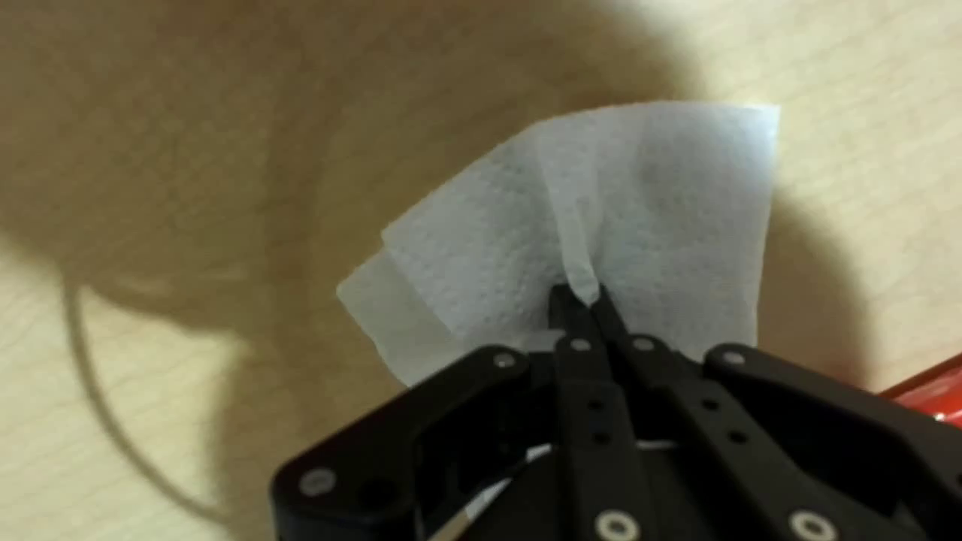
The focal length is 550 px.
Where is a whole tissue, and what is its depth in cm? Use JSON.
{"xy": [685, 203], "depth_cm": 16.2}
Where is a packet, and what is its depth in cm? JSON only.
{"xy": [932, 393], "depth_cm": 17.3}
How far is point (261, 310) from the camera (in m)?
0.174
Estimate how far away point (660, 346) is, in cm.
12.8
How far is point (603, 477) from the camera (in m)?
0.077
